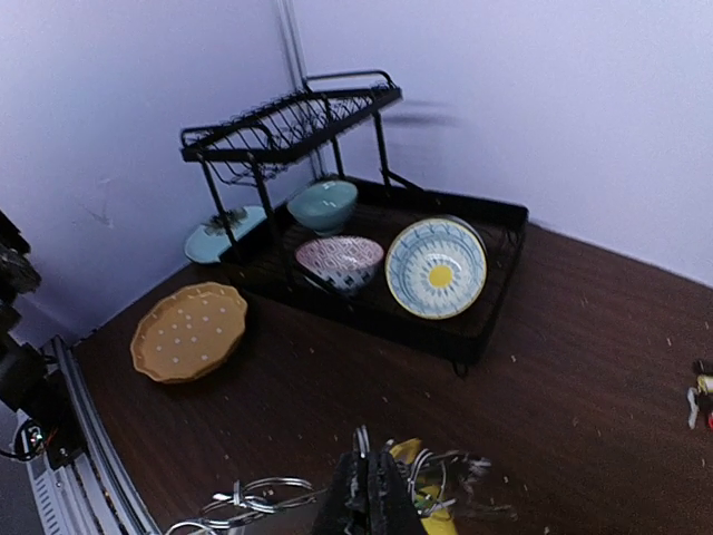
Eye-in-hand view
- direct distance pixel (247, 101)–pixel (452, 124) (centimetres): 44.0
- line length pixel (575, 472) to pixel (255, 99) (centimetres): 86.0
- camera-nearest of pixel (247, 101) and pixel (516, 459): pixel (516, 459)
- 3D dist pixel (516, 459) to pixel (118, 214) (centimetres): 74.1
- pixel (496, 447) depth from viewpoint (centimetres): 33.3
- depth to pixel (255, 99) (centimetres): 76.1
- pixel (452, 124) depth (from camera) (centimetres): 63.4
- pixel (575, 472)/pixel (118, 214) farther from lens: pixel (118, 214)
